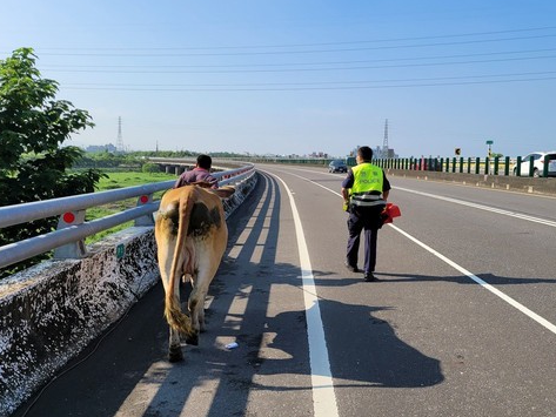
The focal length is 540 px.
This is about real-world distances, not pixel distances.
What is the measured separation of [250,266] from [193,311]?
3.84m

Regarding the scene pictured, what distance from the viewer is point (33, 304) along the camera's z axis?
4.15 m

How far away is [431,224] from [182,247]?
10.3 meters

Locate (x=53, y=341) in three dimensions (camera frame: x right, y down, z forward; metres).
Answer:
(-1.78, 1.05, 4.36)

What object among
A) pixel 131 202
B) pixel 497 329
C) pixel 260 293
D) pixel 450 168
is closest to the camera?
pixel 497 329

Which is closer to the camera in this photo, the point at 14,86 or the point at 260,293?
the point at 260,293

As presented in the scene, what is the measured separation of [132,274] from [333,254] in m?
4.31

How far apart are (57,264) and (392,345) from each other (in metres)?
3.09

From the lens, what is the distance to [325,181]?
137ft

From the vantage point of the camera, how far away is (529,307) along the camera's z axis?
238 inches

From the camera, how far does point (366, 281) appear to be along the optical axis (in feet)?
24.9

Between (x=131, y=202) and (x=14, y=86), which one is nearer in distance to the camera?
(x=14, y=86)

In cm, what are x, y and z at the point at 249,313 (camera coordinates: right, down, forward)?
(-31, 117, 604)

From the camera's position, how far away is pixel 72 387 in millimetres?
4026

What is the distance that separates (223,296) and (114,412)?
3.14 m

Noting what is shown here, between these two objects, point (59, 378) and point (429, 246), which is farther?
point (429, 246)

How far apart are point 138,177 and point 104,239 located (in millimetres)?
52057

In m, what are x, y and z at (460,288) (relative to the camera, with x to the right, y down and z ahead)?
(2.40, 1.05, 7.01)

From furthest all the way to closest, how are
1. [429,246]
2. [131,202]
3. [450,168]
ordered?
1. [450,168]
2. [131,202]
3. [429,246]

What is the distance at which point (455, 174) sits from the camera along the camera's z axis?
37951mm

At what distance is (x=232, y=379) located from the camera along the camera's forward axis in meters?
4.18

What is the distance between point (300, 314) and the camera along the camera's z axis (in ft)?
19.6

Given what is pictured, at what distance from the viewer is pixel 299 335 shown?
17.1 feet
